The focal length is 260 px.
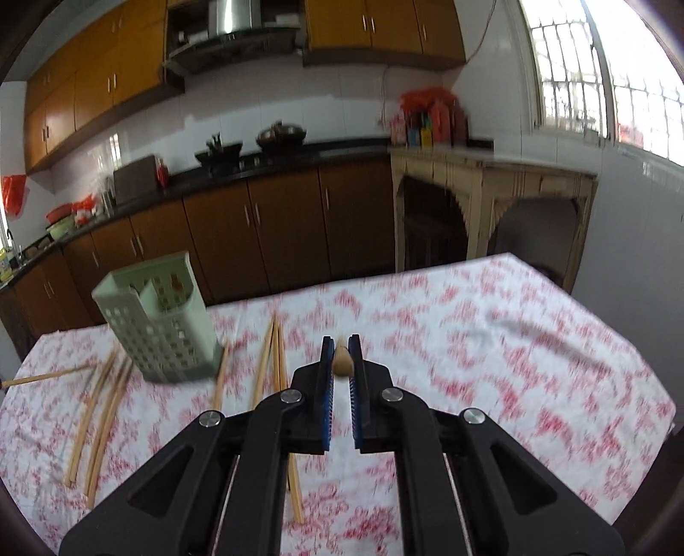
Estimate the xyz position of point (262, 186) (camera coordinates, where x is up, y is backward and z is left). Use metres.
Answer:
(0.477, -1.283, 0.413)

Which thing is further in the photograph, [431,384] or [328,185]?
[328,185]

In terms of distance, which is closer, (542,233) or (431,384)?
(431,384)

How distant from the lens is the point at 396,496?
0.157m

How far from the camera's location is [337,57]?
1.322 m

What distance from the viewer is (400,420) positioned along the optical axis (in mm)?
70

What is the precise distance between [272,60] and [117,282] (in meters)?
1.931

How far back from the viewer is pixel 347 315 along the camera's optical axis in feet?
1.257

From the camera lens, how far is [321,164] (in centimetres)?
129.8

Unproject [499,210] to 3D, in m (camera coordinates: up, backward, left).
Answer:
(0.213, -0.710, -0.500)

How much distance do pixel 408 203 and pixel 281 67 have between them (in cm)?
135.0

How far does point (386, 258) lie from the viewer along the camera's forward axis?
65.65 inches

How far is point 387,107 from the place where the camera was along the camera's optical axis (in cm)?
169.9

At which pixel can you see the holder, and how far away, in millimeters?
[158,324], 234 millimeters

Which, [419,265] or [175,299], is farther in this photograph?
[419,265]

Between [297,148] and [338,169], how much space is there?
37.7cm

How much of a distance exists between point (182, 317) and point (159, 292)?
0.072 metres

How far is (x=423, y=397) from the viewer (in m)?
0.245
